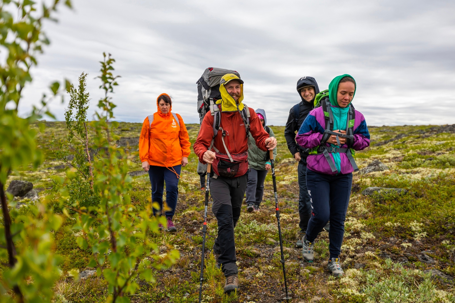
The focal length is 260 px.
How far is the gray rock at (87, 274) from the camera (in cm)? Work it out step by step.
Edges: (78, 278), (96, 270)
Actual span ≈ 43.3 cm
Span in the image = √((96 - 78)² + (278 - 270)²) = 20 px
Distance = focal length × actual span / span in the image = 260 × 43.3 / 20 = 562.9 cm
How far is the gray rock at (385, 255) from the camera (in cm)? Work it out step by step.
Edges: (378, 255), (389, 255)
Actual span ≈ 26.8 cm
Span in the image = 389 - 378 = 11 px
Distance = focal length × actual span / span in the image = 260 × 26.8 / 11 = 633.5 cm
